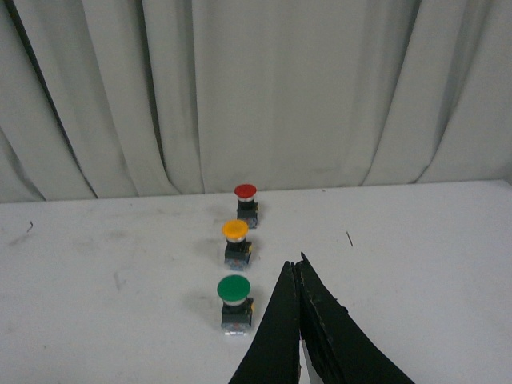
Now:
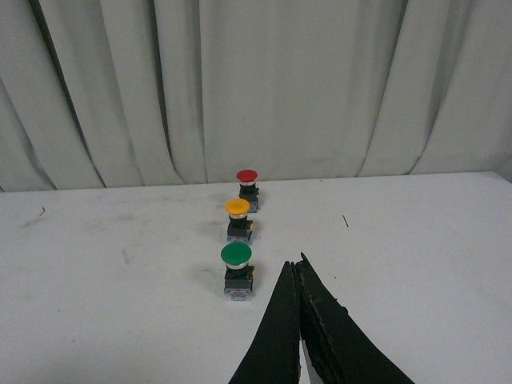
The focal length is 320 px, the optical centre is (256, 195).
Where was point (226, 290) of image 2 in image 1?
[224, 324]
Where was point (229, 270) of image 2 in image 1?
[226, 305]
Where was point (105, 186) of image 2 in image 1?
[96, 197]
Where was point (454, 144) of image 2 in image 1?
[464, 152]
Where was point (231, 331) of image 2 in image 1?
[229, 371]
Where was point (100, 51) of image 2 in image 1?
[85, 58]
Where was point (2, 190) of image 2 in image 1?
out of view
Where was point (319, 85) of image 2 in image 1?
[322, 92]
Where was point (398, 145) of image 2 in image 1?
[405, 154]
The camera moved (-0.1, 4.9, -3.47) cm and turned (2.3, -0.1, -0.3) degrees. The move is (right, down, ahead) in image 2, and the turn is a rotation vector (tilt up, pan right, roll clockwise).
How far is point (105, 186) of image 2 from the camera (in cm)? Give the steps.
In image 1: (96, 197)
Lens distortion: small
Without the rotation = (96, 197) rotated by (-2.3, 0.1, 0.3) degrees = (96, 209)
Parallax in y = 209 − 186 = 23 px
Pixels from centre = 209 − 195 = 14 px
Depth = (focal length × move down − pixels from centre × move ahead) / parallax = (320 × 4.9 − 14 × (-3.47)) / 23 = (1568 − (-48.58)) / 23 = 1616.58 / 23 = 70.3 cm
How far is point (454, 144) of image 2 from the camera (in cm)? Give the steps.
In image 1: (464, 152)
Lens distortion: small
Without the rotation = (464, 152) rotated by (-2.3, 0.1, 0.3) degrees = (464, 166)
Parallax in y = 166 − 144 = 22 px
Pixels from centre = 166 − 195 = -29 px
Depth = (focal length × move down − pixels from centre × move ahead) / parallax = (320 × 4.9 − (-29) × (-3.47)) / 22 = (1568 − 100.63) / 22 = 1467.37 / 22 = 66.7 cm
